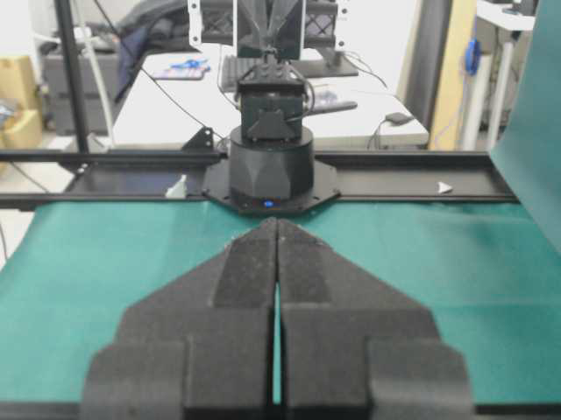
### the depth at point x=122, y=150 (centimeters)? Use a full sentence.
The camera is separated from point x=122, y=150 by 94 cm.

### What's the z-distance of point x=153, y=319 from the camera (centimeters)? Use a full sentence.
The camera sees point x=153, y=319 at a depth of 9 cm.

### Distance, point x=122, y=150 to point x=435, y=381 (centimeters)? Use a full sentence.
In the real scene, point x=122, y=150 and point x=435, y=381 are separated by 92 cm, point to point.

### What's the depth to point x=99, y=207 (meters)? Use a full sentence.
The depth of point x=99, y=207 is 0.79 m.

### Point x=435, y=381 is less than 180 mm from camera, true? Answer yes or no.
Yes.

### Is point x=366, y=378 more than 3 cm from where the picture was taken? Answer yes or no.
Yes.

